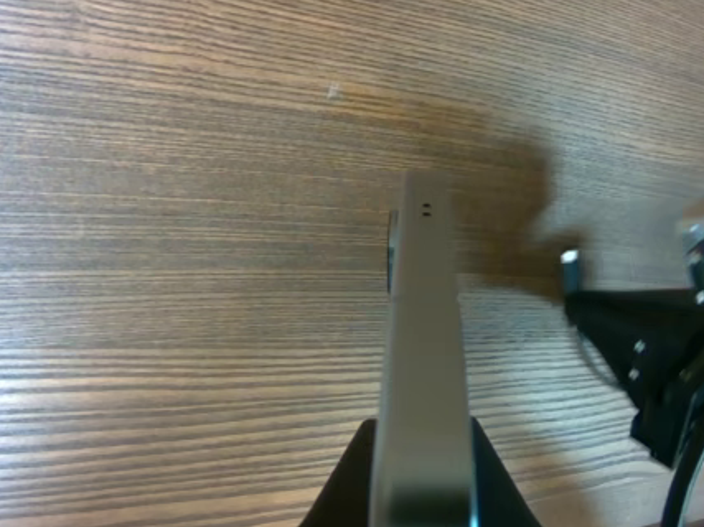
What's the distance from my viewpoint to the spot at pixel 238,226? 0.262 m
Distance of the spot at pixel 178,326 from the lens? 0.271 m
So how far away from us is the spot at pixel 236,150 in this picture? 0.250 m
The spot at pixel 193,56 vs the spot at pixel 589,198, which is nearer the lens? the spot at pixel 193,56
Please report the distance between the lens and the spot at pixel 63,480. 0.282 m
What's the z-distance of the spot at pixel 289,61 from the camera? 0.243 m
